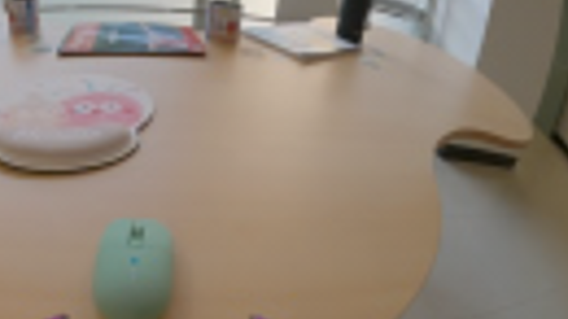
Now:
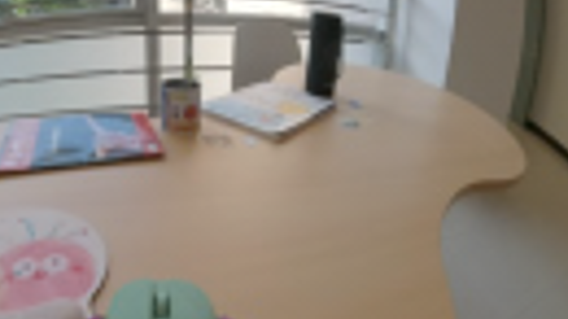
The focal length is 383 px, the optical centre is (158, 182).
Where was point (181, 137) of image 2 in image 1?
[221, 46]
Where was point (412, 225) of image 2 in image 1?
[411, 136]
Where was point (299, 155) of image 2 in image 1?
[321, 78]
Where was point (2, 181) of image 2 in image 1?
[65, 58]
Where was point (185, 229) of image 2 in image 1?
[218, 100]
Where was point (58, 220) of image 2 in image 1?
[115, 83]
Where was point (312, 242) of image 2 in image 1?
[321, 125]
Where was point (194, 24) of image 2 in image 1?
out of view
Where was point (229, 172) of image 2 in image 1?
[259, 73]
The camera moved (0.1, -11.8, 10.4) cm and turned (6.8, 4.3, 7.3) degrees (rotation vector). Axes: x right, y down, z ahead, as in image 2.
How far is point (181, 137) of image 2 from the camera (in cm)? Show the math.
In image 1: (221, 46)
Lens distortion: too large to triangulate
Depth ~ 67.7 cm
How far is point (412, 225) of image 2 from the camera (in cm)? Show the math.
In image 1: (411, 136)
Lens distortion: too large to triangulate
Depth ~ 44.7 cm
